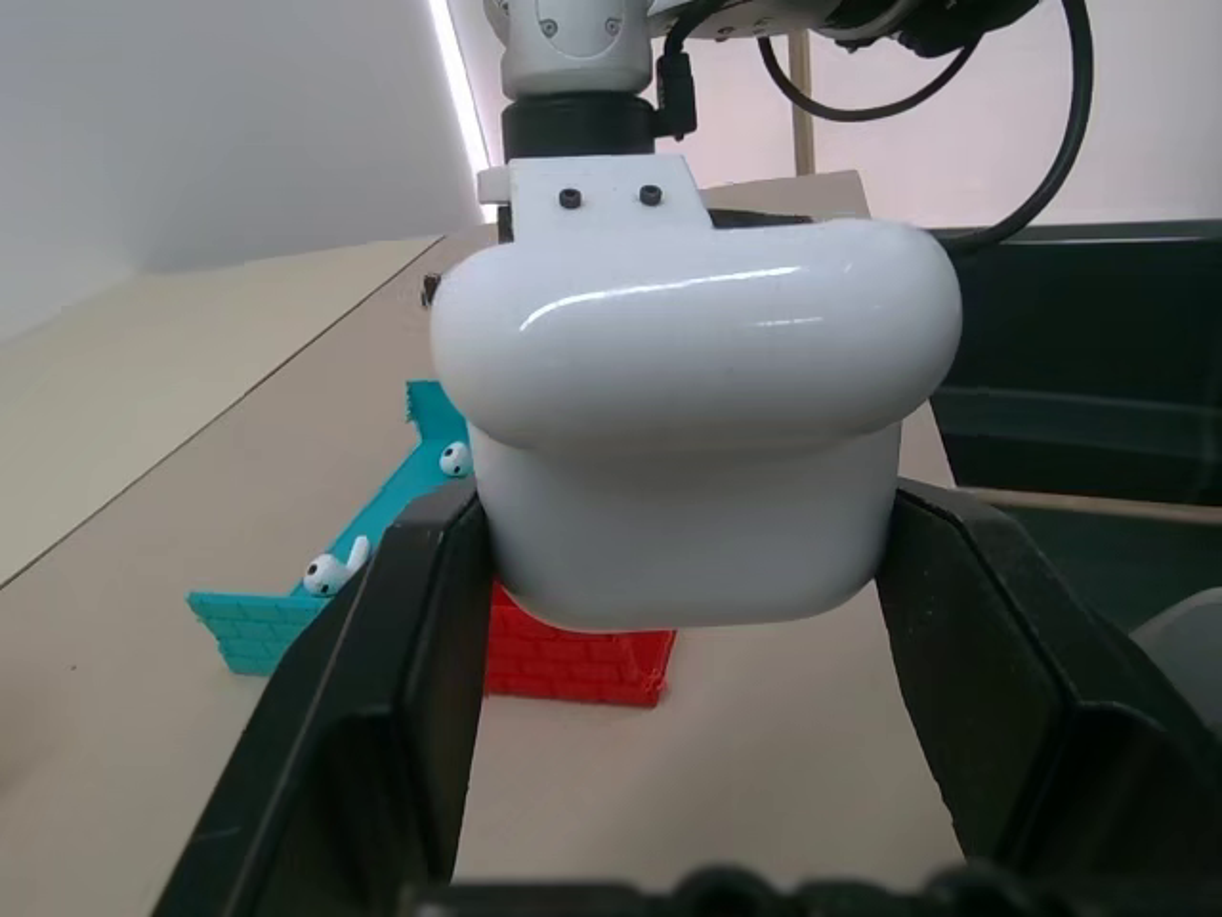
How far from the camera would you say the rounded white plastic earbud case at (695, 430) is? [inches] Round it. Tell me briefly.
Around 3 in.
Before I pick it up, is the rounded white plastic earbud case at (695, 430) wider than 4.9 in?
No.
